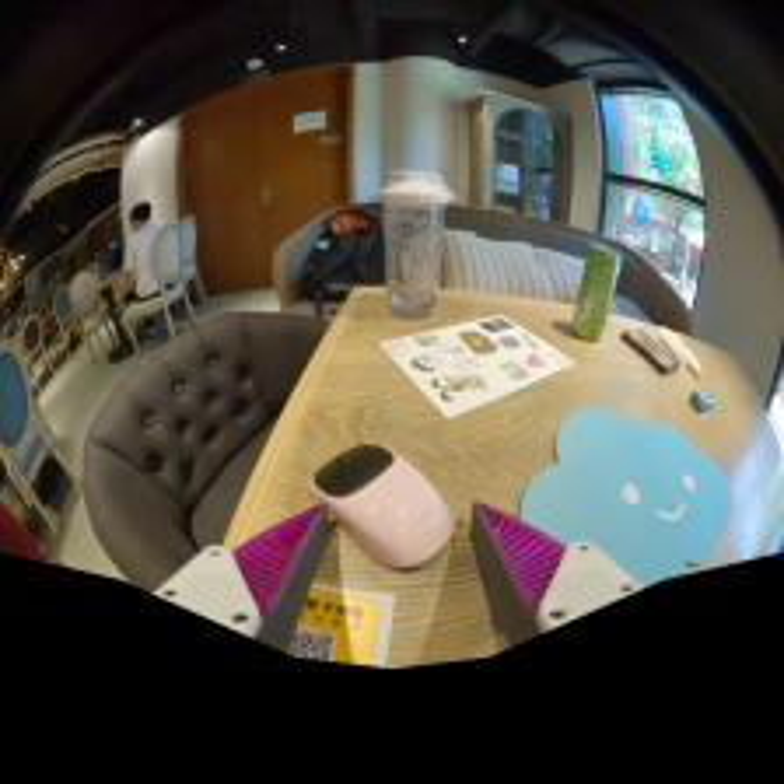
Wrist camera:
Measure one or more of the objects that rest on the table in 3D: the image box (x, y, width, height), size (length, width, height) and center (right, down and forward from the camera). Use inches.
- pink computer mouse: [312, 444, 143, 123], [3.2, 2.1, 1.8], [-0.2, 3.0, 7.1] in

